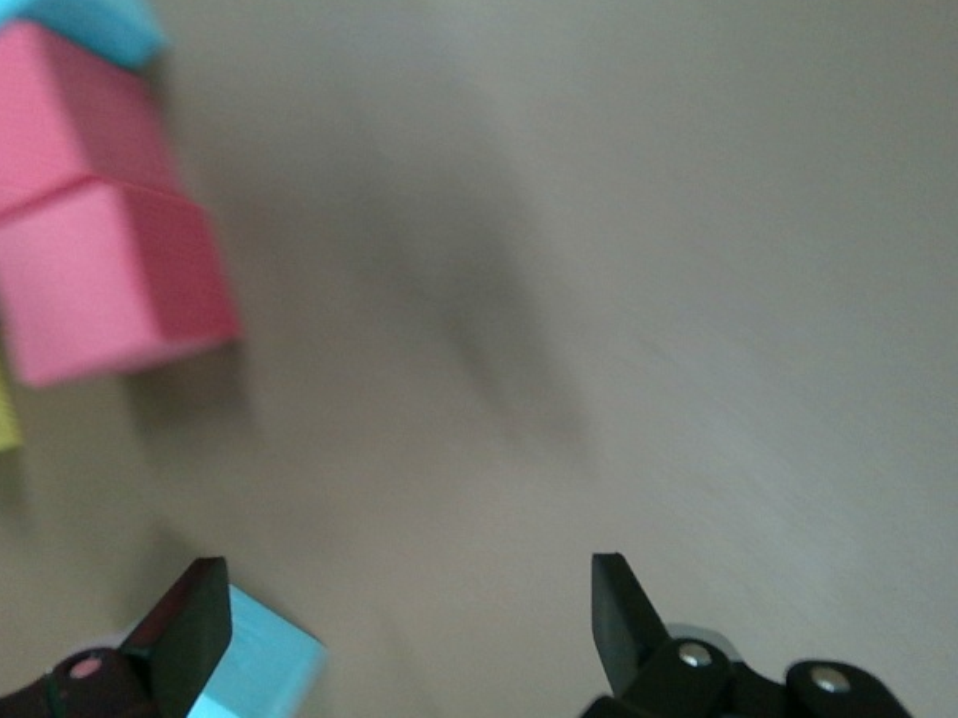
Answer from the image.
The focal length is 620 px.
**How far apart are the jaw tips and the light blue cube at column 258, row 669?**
12.2 centimetres

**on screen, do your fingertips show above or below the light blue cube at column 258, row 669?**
above

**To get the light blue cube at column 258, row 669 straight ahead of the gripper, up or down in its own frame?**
down

